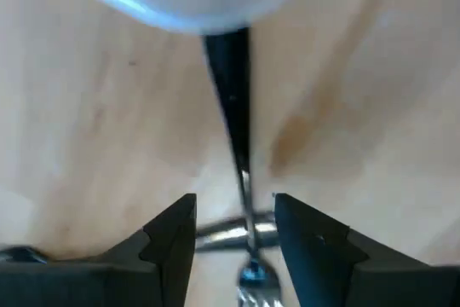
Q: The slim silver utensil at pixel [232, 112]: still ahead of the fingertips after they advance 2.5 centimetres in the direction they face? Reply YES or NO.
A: NO
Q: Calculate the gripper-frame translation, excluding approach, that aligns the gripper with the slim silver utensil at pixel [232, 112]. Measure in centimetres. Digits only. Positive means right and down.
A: -0.2, -3.4
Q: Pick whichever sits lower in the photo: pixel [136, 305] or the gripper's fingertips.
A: pixel [136, 305]
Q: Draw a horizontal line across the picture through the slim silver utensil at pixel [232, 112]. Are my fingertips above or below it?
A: below
